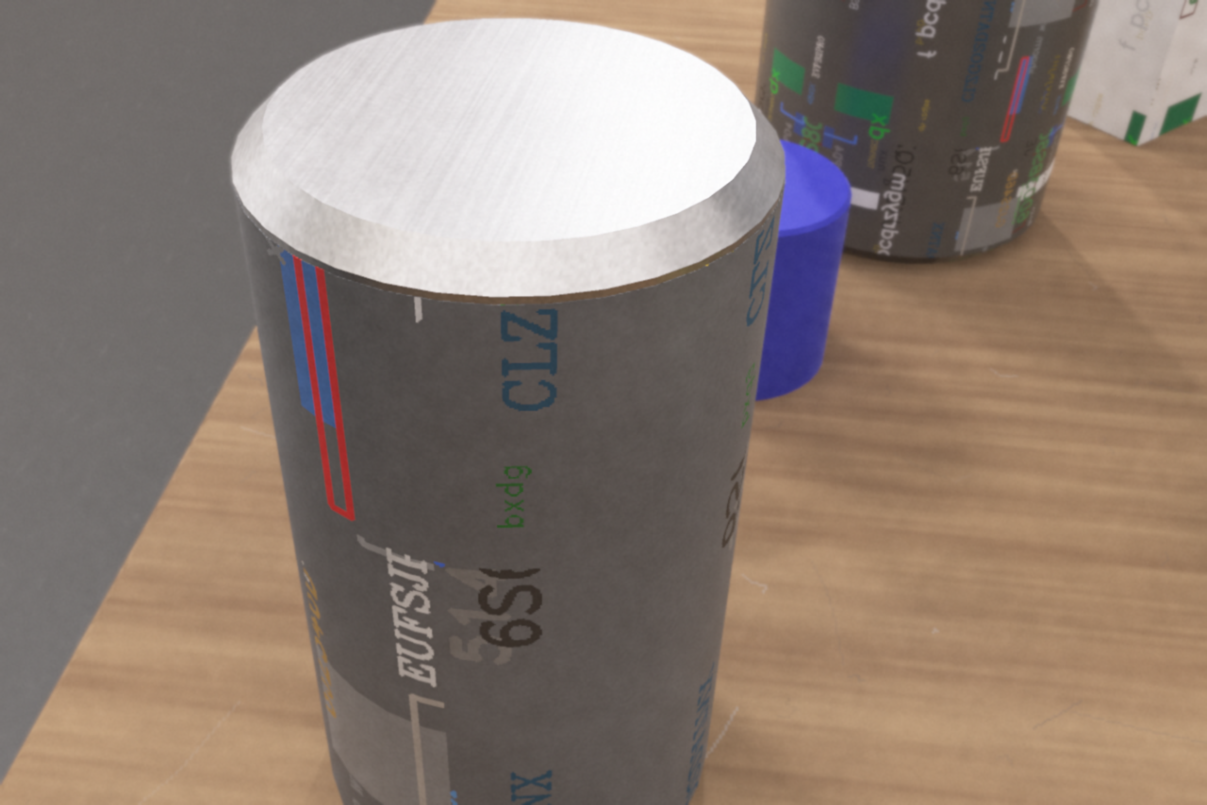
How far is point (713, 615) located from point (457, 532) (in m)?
0.050

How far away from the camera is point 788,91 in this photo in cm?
34.1

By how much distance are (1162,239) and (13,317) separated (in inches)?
55.63

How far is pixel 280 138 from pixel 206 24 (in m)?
2.225

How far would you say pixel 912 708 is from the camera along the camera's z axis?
0.770 ft

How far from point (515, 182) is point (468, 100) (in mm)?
21

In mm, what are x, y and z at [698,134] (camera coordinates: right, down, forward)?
(11, -31, 147)

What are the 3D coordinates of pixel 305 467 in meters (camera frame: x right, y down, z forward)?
(-0.037, 0.008, 0.156)

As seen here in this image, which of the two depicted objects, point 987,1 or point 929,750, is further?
point 987,1

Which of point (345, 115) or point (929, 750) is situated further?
point (929, 750)

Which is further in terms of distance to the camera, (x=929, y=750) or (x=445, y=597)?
(x=929, y=750)

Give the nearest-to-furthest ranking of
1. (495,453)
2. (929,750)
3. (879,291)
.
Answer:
1. (495,453)
2. (929,750)
3. (879,291)

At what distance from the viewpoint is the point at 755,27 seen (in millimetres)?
486

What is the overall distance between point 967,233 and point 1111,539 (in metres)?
0.106

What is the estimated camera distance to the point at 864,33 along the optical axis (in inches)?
12.40

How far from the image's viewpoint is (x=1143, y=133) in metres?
0.414

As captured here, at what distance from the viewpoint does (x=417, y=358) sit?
13.3 cm

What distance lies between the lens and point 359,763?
0.626 feet

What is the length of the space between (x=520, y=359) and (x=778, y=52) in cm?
23.5

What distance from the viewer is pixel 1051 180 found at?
39.8 cm

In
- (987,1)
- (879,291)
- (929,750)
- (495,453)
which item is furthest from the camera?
(879,291)

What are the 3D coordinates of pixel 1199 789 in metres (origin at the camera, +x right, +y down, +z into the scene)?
(0.105, 0.068, 0.223)

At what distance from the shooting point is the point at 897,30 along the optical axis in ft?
1.019
